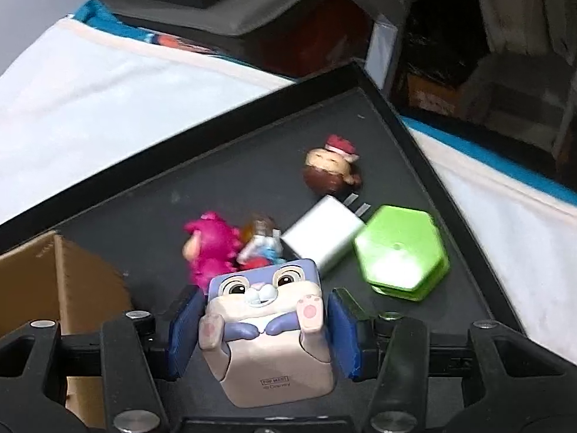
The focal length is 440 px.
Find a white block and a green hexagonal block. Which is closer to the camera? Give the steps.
White block: at (320, 240), depth ≈ 30.1 cm
Green hexagonal block: at (401, 252), depth ≈ 24.5 cm
Depths: 24.5 < 30.1
Answer: green hexagonal block
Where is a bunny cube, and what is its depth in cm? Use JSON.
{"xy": [268, 330], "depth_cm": 12.1}
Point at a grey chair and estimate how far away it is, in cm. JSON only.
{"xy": [234, 10], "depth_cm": 58.3}
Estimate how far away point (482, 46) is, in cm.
65.6
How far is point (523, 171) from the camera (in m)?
0.310
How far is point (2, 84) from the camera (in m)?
0.664
